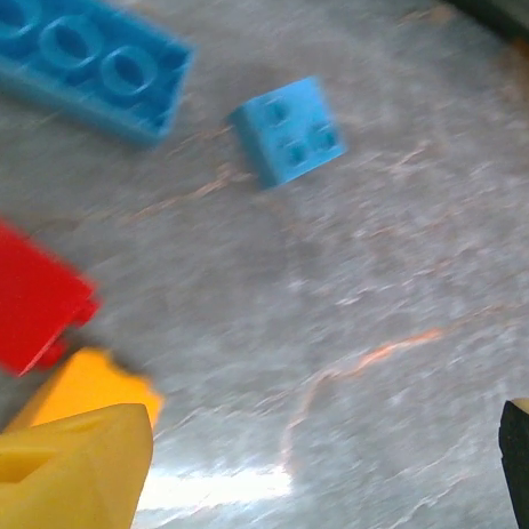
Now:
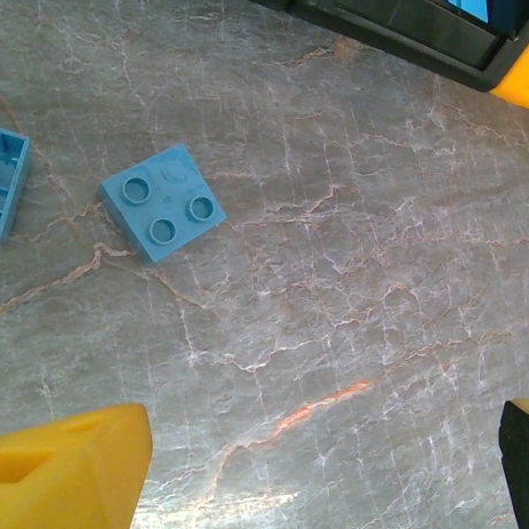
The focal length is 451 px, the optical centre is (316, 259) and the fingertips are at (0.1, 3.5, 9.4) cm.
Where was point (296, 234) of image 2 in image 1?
[388, 183]
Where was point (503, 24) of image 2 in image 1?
out of view
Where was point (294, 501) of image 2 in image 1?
[370, 433]
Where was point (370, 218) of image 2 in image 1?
[452, 177]
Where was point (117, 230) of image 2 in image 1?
[241, 154]
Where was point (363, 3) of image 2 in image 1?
out of view
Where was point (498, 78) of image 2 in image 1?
out of view
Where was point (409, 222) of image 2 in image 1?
[484, 186]
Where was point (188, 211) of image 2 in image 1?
[316, 140]
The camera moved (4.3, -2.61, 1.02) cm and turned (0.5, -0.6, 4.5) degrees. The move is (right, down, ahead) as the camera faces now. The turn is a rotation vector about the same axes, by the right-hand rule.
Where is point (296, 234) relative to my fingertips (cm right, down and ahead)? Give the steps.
Match in image 1: (388, 183)
Lens distortion: small
Corrected for the turn = (388, 183) rotated by (-0.5, 0.6, -4.5) degrees = (387, 181)
Shift in x = 387 - 296 = 91 px
Pixels from centre = 387 - 316 = 71 px
Depth = (focal length × move right - pixels from centre × move ahead) / shift = (451 × 4.3 - 71 × 1.02) / 91 = (1939.3 - 72.42) / 91 = 1866.88 / 91 = 20.5 cm
Right of the camera = (x - centre x) × depth / focal length = (296 - 316) × 20.5 / 451 = -0.9 cm
Down from the camera = (y - centre y) × depth / focal length = (234 - 259) × 20.5 / 451 = -1.1 cm
Offset = (right, down, depth) - fingertips = (-0.9, -1.1, 20.5) - (0.1, 3.5, 9.4) = (-1.0, -4.6, 11.1) cm
Would the fingertips close on that exact spot? no
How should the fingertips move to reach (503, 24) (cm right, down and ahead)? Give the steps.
Match in image 1: out of view, so can't triangulate
Depth by eye ≈ 22.3 cm
Right of the camera ≈ 9.3 cm
Down from the camera ≈ -11.8 cm
Offset = (right, down, depth) - fingertips = (9.3, -11.8, 22.3) - (0.1, 3.5, 9.4) = (9.2, -15.3, 12.9) cm
Would the fingertips close on that exact spot? no
